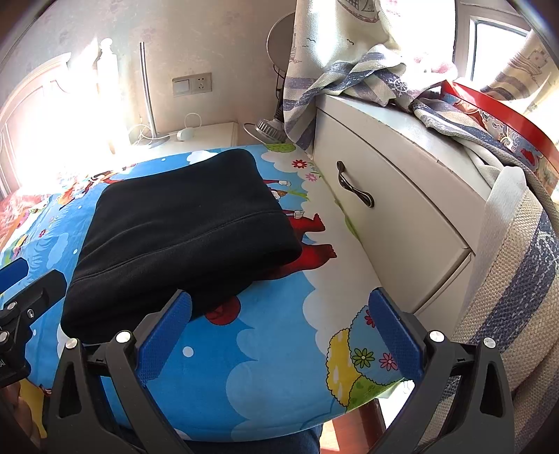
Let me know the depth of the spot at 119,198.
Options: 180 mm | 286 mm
286 mm
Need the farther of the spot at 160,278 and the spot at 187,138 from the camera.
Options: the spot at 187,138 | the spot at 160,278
the spot at 187,138
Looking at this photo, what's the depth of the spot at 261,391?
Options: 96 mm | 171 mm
171 mm
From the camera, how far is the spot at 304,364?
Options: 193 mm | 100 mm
193 mm
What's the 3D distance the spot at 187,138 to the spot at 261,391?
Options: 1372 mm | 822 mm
822 mm
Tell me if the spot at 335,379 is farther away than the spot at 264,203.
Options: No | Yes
No
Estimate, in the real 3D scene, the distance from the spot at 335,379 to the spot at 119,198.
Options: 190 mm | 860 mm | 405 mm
405 mm
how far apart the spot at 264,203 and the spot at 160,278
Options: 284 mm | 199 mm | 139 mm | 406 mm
139 mm
